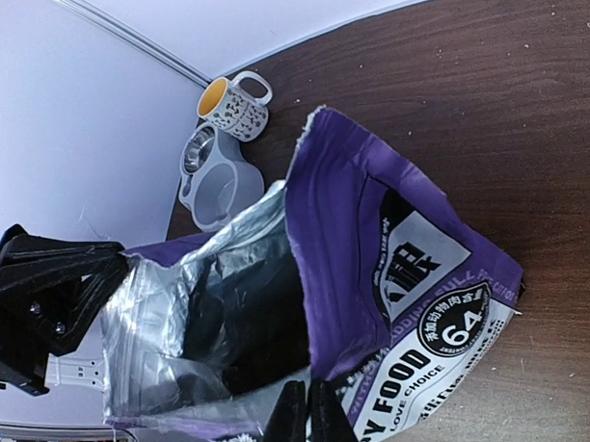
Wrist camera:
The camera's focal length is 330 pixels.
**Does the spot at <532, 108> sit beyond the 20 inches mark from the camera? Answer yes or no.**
no

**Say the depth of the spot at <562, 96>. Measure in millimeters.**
291 millimeters

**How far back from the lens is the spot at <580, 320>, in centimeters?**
23.1 centimeters

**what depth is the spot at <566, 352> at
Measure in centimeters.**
23.1 centimeters

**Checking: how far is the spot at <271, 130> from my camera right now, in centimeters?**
61.7 centimeters

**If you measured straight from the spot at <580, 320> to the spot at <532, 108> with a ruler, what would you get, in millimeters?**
257 millimeters

